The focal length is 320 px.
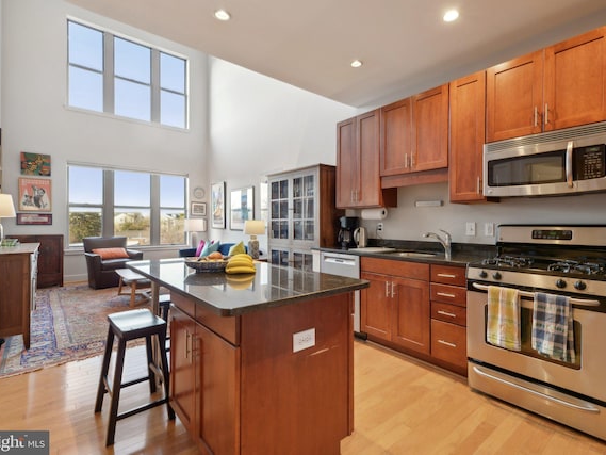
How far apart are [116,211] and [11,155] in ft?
6.33

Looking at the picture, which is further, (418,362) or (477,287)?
(418,362)

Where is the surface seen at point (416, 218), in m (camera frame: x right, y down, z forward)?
(1.23, -0.09, 3.44)

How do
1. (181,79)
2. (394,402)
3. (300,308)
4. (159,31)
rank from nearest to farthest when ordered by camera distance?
(300,308) < (394,402) < (159,31) < (181,79)

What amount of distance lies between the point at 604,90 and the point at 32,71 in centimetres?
837

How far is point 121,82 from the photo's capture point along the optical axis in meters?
7.31

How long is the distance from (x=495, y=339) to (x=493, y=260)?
23.5 inches

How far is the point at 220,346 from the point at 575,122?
2547 mm

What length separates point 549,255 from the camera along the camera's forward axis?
94.9 inches

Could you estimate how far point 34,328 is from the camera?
3740mm

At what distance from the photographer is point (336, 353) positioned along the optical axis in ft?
5.27

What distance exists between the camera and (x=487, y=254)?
2.84 m

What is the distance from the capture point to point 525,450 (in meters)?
1.69

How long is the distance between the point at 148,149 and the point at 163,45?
8.22 feet

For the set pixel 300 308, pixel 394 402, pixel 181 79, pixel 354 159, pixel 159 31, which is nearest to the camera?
pixel 300 308

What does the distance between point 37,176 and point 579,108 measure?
8.01 meters

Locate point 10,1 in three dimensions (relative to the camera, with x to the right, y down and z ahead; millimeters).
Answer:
(-5189, -4012, 6001)

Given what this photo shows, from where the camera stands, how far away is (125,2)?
7.40ft

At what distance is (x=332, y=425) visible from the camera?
5.25 feet

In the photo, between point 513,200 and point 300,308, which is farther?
point 513,200

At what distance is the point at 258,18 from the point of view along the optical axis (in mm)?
2381

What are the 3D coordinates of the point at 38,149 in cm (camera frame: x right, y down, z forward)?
(-495, -146, 633)

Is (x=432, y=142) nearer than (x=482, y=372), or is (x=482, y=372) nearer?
(x=482, y=372)
